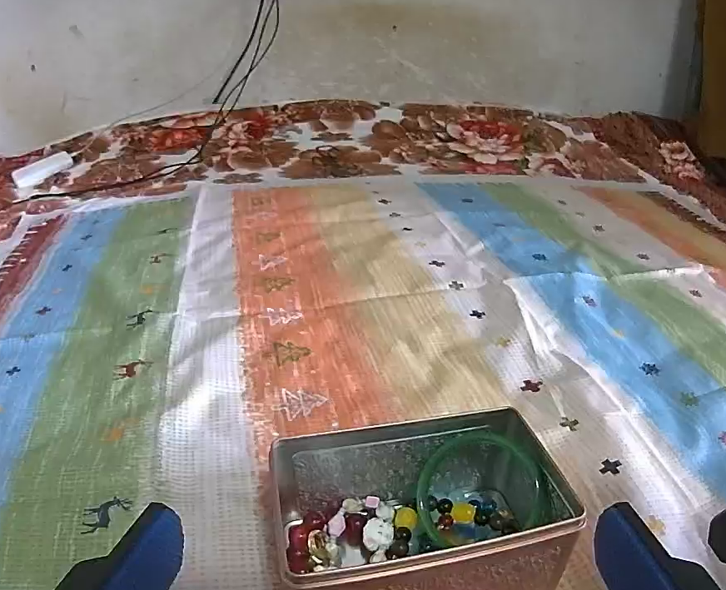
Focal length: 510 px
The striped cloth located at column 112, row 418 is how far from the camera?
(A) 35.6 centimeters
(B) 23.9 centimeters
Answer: (A) 35.6 centimeters
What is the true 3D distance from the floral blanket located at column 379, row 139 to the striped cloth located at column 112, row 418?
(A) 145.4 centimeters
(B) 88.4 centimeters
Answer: (B) 88.4 centimeters
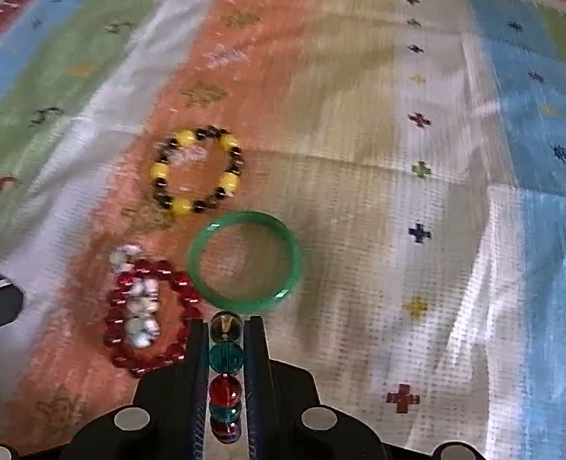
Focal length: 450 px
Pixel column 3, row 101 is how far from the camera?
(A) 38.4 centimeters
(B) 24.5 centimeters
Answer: (A) 38.4 centimeters
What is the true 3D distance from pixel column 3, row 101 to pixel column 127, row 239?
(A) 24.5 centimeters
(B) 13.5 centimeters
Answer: (A) 24.5 centimeters
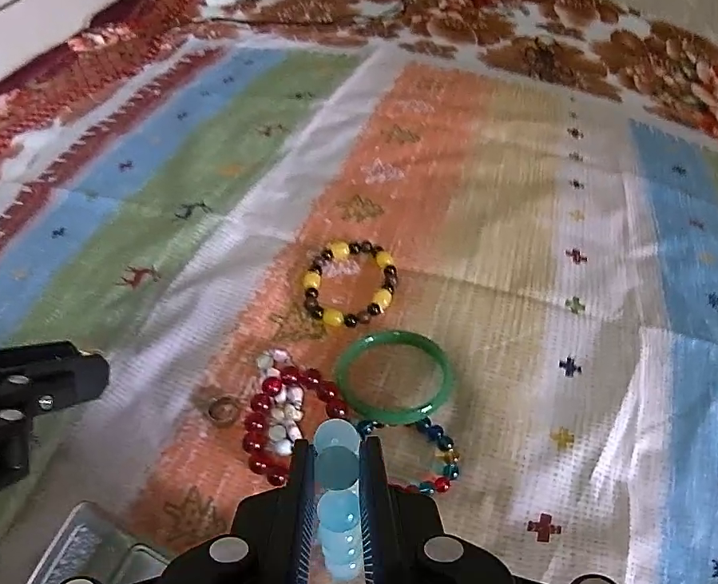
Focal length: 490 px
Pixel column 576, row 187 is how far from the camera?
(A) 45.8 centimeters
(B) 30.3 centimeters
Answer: (A) 45.8 centimeters
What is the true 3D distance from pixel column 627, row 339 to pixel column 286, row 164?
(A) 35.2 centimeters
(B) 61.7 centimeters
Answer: (A) 35.2 centimeters
